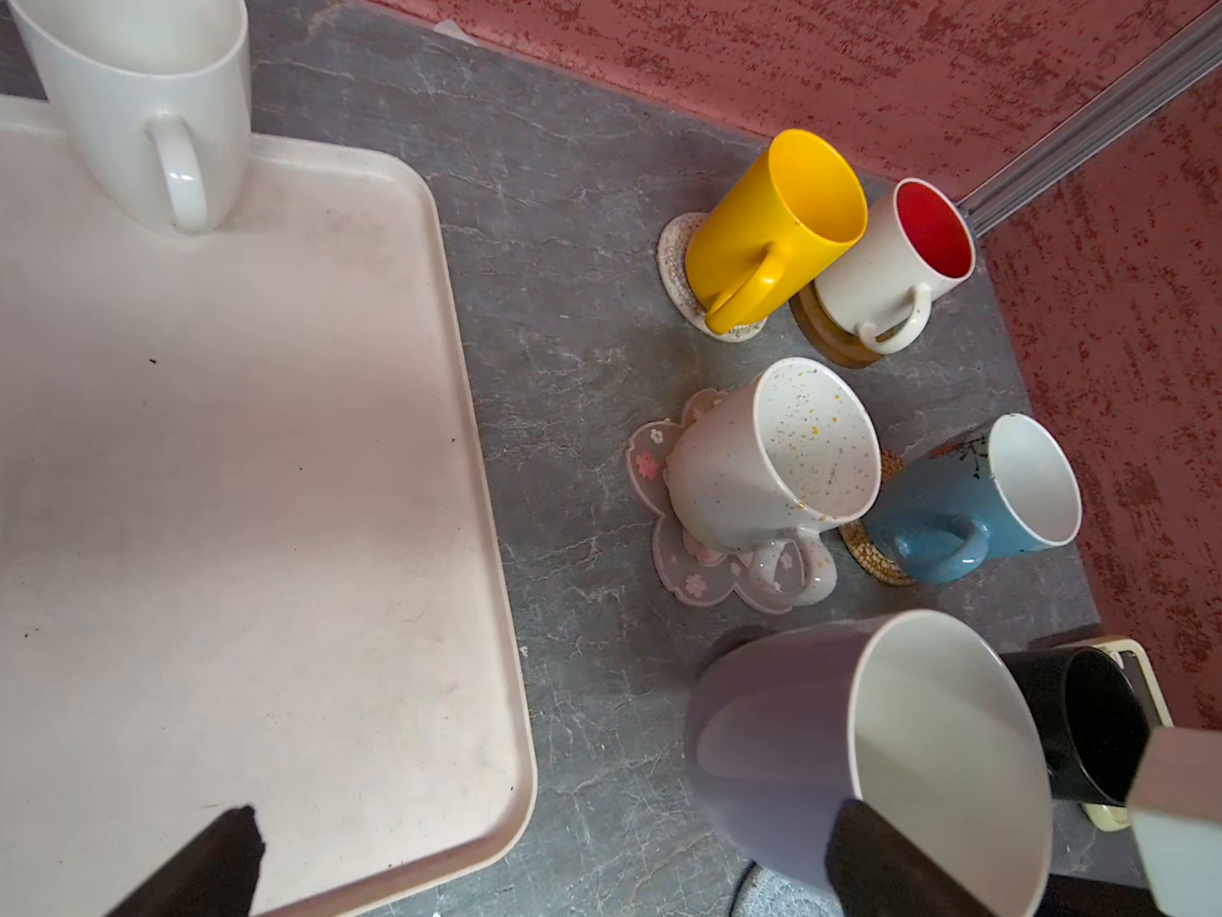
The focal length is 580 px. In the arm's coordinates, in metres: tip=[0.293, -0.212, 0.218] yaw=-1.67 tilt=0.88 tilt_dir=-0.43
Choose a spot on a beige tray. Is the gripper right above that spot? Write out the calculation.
Beige tray: at (147, 583)
Spot straight below the gripper: (377, 770)
Error right in the image ≈ -0.108 m
Error up in the image ≈ 0.075 m
Image right, in the arm's axes = (cos(yaw), sin(yaw)) = (cos(-1.67), sin(-1.67)) = (-0.099, -0.995)
Image up, in the arm's axes = (-sin(yaw), cos(yaw)) = (0.995, -0.099)
Move = error right × image right + error up × image up = -0.108 × (-0.099, -0.995) + 0.075 × (0.995, -0.099) = (0.085, 0.100) m
Target = tip + move = (0.293, -0.212) + (0.085, 0.100) = (0.378, -0.112) m
Distance to move = √(0.085² + 0.100²) = 0.131 m
Lined up (within 0.02 m)? 0.131 ≥ 0.02, so no
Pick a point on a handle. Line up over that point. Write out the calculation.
Handle: at (170, 133)
Spot straight below the gripper: (377, 770)
Error right in the image ≈ -0.112 m
Error up in the image ≈ 0.224 m
Image right, in the arm's axes = (cos(yaw), sin(yaw)) = (cos(-1.67), sin(-1.67)) = (-0.099, -0.995)
Image up, in the arm's axes = (-sin(yaw), cos(yaw)) = (0.995, -0.099)
Move = error right × image right + error up × image up = -0.112 × (-0.099, -0.995) + 0.224 × (0.995, -0.099) = (0.234, 0.089) m
Target = tip + move = (0.293, -0.212) + (0.234, 0.089) = (0.527, -0.123) m
Distance to move = √(0.234² + 0.089²) = 0.250 m
Already lined up (within 0.02 m)? 0.250 ≥ 0.02, so no
